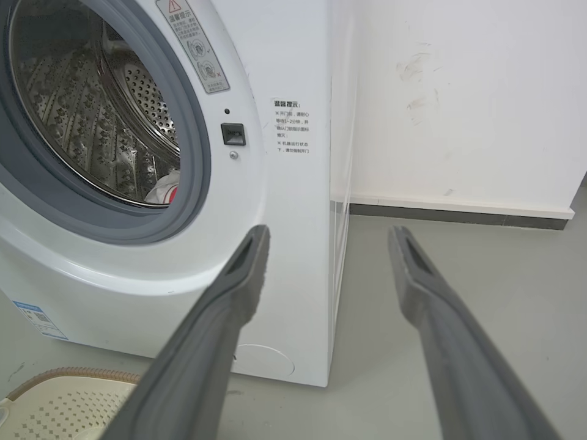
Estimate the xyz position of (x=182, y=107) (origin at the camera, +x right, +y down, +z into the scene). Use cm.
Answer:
(-10.8, -11.1, 30.3)

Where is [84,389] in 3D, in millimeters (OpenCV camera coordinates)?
(-321, 262, 482)

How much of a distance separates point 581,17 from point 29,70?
3.624 feet

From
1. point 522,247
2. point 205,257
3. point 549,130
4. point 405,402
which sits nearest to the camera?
point 205,257

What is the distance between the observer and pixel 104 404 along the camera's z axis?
1.627 feet

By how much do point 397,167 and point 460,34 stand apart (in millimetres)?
369

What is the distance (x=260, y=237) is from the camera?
0.10 m

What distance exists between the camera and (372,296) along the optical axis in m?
0.73

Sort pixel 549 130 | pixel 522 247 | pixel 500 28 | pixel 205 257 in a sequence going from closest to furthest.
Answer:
1. pixel 205 257
2. pixel 500 28
3. pixel 549 130
4. pixel 522 247

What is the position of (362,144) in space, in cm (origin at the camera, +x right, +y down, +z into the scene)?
(20.5, -22.4, 87.0)

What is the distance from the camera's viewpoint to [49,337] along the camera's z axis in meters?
0.67

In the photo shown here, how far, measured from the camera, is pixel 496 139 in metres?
0.76

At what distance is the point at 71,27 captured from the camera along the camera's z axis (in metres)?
0.59

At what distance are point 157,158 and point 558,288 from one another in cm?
106.1

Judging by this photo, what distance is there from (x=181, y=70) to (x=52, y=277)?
0.43m

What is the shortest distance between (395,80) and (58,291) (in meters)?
0.85

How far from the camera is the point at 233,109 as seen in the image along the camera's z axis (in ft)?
0.96

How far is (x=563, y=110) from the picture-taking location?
0.67 meters

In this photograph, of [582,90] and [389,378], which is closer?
[389,378]

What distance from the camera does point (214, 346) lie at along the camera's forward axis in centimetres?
7.0

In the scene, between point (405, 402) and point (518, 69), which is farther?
point (518, 69)

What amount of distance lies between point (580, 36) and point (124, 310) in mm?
1085

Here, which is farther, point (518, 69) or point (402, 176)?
point (402, 176)
